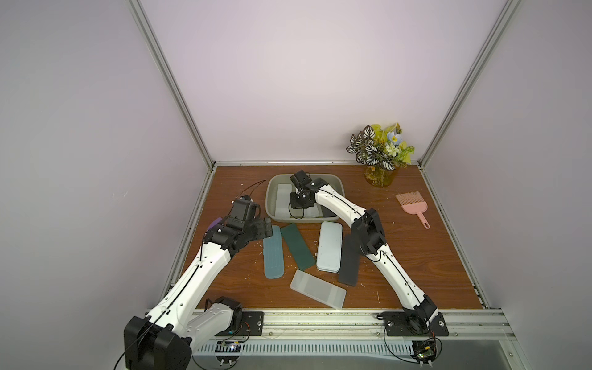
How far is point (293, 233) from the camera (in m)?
0.95
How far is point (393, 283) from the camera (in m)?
0.67
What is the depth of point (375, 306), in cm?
79.3
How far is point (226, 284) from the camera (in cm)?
83.9
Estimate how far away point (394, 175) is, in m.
1.09
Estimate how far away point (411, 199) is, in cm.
106.5
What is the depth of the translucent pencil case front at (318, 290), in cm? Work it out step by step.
Edge pixels: (291, 278), (344, 301)
Physical size: about 20.3 cm
Apparent size = sqrt((344 - 291)^2 + (301 - 278)^2) = 58 px
Focal length: about 220 px
Depth = focal length * physical size / apparent size = 220 * 20.3 / 58 = 77.0 cm
